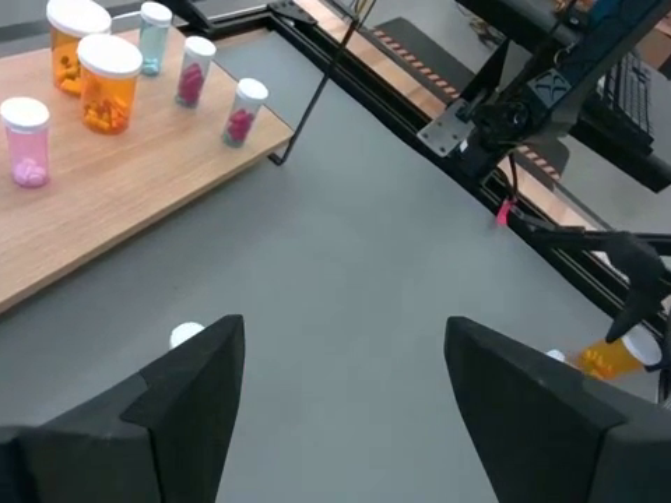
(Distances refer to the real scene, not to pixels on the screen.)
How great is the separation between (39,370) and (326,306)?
0.238 metres

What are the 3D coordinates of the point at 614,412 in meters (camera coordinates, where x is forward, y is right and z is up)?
(0.064, 0.038, -0.022)

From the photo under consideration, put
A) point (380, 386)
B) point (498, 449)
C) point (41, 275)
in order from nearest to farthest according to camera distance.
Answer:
1. point (498, 449)
2. point (41, 275)
3. point (380, 386)

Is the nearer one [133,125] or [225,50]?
[133,125]

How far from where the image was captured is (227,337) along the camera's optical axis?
8.9 cm

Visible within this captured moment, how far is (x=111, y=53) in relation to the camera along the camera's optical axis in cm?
32.6

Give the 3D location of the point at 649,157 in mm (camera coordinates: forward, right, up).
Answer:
(883, 586, 177)

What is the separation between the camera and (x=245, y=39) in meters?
0.632

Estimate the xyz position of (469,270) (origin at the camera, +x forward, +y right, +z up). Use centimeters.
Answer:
(55.9, 16.0, -2.3)

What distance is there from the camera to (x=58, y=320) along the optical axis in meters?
0.310

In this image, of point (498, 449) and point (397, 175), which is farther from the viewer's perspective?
point (397, 175)

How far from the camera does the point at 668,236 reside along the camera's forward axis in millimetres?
550

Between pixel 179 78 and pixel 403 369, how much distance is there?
360 mm

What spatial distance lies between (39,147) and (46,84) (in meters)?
0.121

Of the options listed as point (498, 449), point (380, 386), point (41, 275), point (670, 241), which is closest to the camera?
point (498, 449)

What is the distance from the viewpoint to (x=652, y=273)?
1.479 feet

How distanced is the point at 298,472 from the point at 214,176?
252mm

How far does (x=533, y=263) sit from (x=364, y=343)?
32.3 centimetres

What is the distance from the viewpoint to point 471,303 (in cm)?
52.5

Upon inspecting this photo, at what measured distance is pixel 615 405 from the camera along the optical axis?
0.217 ft

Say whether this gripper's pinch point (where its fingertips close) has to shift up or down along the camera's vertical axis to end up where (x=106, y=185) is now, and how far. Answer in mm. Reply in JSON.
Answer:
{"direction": "up", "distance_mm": 72}

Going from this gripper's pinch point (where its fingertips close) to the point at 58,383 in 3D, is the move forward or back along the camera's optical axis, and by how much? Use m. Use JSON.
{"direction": "forward", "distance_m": 0.178}

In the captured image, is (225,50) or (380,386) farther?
(225,50)

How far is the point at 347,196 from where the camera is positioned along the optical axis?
1.766ft

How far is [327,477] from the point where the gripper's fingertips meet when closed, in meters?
0.272

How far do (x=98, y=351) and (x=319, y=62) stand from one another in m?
0.522

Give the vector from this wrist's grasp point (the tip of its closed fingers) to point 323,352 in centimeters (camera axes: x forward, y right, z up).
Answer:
(28.8, -1.4, -6.9)
